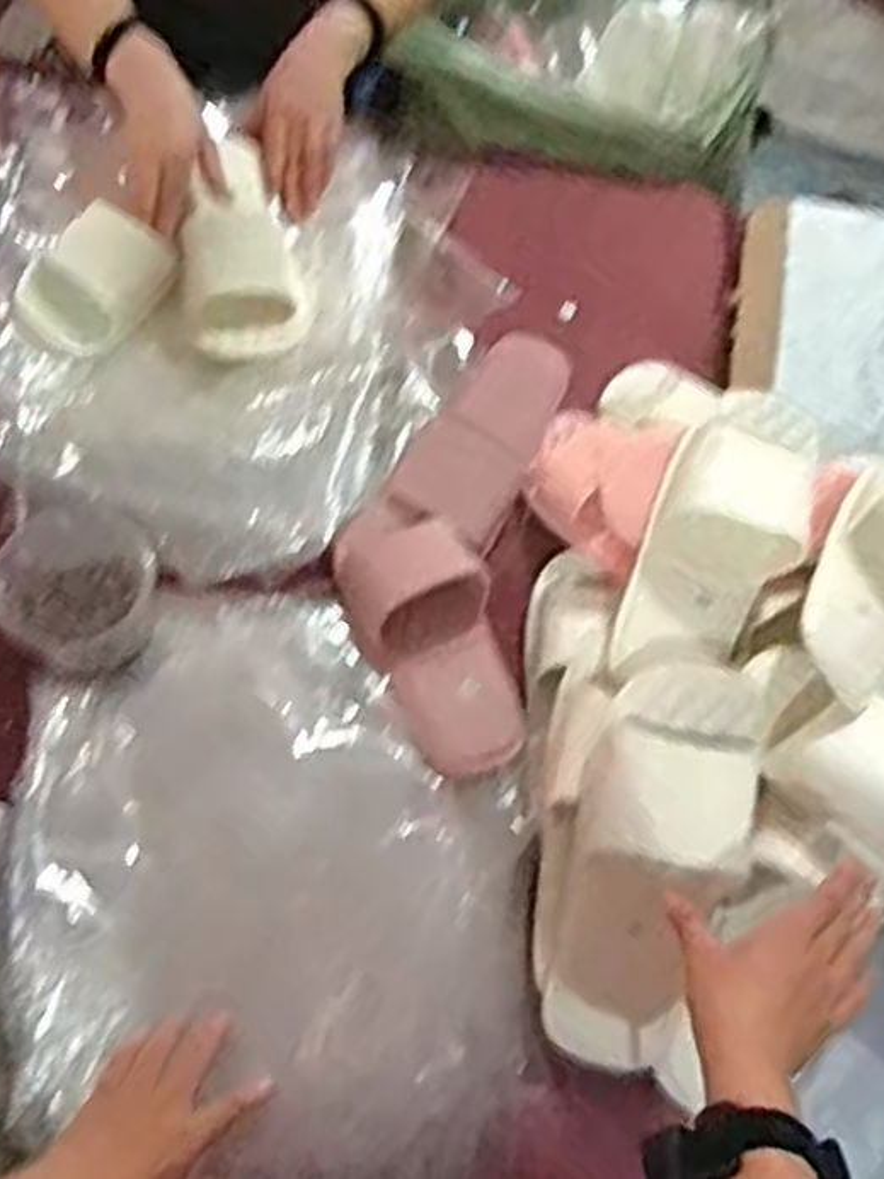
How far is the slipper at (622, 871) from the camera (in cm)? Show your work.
Edge pixels: (681, 659), (627, 1071)
Physical size across the view ≈ 27.6 cm
Size in pixels = sqrt((681 - 627)^2 + (1071 - 659)^2) = 416 px
Focal length ≈ 1120 px
Distance = focal length * physical size / size in pixels = 1120 * 27.6 / 416 = 74.3 cm
